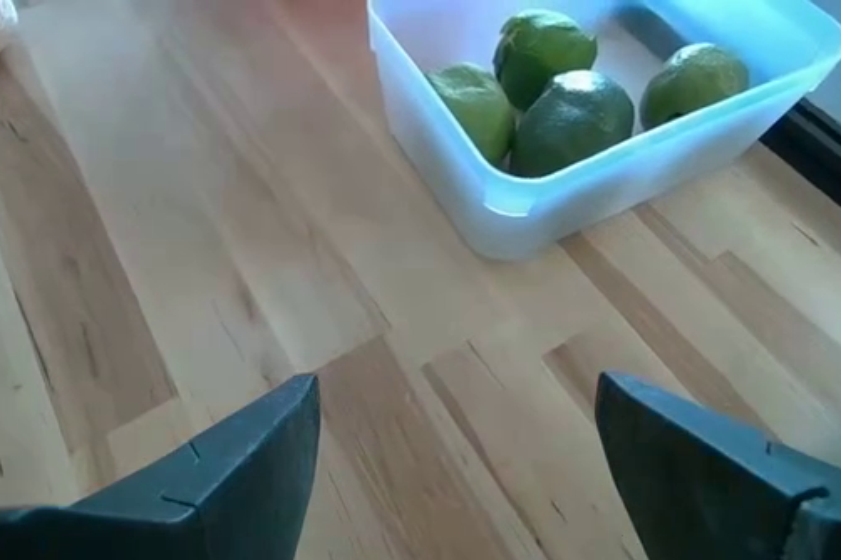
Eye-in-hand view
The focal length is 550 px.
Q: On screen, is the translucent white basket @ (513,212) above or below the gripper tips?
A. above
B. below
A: A.
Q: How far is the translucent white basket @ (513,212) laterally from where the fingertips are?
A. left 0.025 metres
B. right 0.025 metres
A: B.
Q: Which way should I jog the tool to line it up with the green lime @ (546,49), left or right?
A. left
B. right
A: B.
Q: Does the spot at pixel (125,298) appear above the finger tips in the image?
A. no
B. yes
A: B.
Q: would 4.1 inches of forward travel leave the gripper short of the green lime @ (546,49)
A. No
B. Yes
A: B.
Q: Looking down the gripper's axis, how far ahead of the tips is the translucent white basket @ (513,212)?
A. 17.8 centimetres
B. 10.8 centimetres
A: B.
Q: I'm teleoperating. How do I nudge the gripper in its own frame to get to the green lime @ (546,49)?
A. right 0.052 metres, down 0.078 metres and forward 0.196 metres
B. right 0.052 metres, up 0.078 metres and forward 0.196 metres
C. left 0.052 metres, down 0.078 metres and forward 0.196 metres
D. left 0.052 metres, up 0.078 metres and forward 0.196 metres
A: B.
